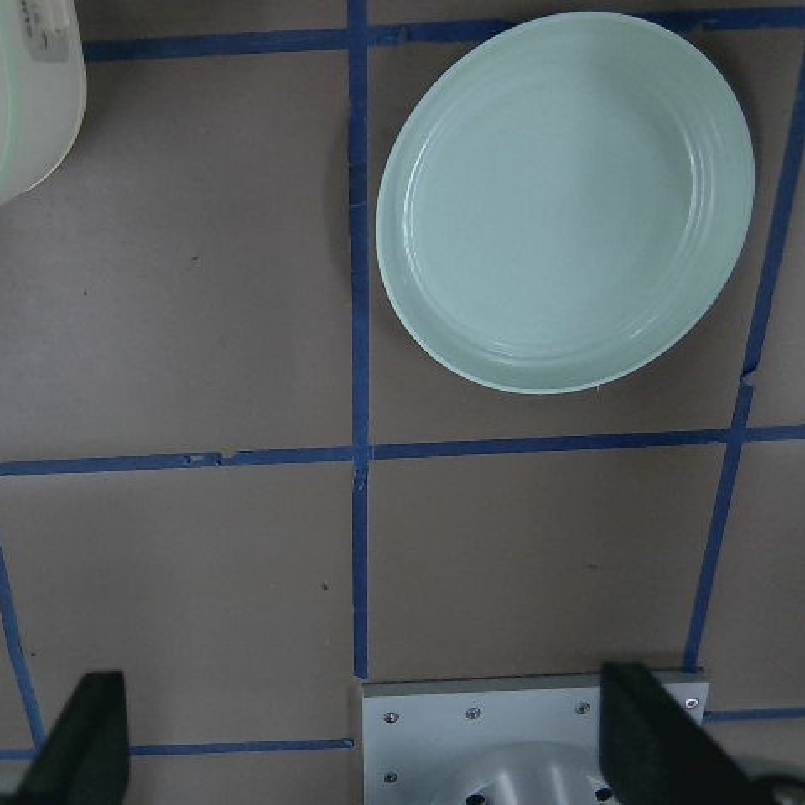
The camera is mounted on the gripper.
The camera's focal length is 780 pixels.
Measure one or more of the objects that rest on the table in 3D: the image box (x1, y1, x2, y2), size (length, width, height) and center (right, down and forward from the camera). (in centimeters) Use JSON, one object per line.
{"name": "light green plate", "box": [376, 12, 755, 394], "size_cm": [19.6, 19.4, 2.3], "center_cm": [8.5, -10.1, 43.8]}

